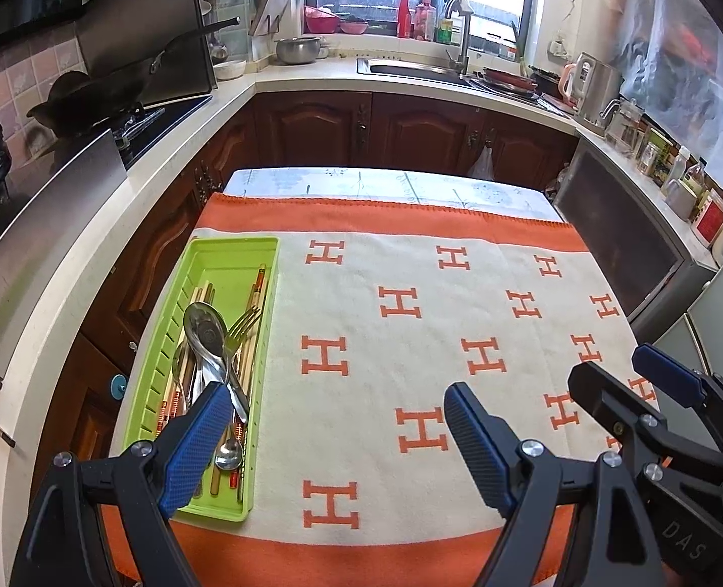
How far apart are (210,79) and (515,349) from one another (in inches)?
36.43

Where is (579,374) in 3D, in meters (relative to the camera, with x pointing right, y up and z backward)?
(0.096, -0.034, -0.107)

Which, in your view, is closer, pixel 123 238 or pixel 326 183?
pixel 123 238

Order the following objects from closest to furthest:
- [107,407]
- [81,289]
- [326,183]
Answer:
[81,289] < [107,407] < [326,183]

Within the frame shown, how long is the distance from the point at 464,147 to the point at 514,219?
1.767 feet

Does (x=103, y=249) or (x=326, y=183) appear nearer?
(x=103, y=249)

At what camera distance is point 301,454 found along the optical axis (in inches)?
9.68

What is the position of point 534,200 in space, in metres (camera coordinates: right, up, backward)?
(0.378, 0.199, -0.576)

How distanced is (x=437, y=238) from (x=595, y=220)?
2.448ft

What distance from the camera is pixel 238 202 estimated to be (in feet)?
1.49

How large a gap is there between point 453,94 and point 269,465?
0.99 m

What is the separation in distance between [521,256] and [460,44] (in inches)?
48.84

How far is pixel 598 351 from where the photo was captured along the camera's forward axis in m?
0.34

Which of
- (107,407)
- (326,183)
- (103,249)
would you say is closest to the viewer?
(103,249)

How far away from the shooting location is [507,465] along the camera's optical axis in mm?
68

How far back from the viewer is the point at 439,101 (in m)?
0.79

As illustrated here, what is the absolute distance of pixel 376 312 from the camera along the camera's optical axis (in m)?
0.35

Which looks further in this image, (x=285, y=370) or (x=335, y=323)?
(x=335, y=323)

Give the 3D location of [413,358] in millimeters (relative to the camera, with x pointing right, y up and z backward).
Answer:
(55, -68, -319)

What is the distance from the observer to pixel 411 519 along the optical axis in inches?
8.41

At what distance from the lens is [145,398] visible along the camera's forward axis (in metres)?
0.23

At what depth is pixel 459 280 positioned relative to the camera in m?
0.40

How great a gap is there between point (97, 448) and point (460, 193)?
28.36 inches
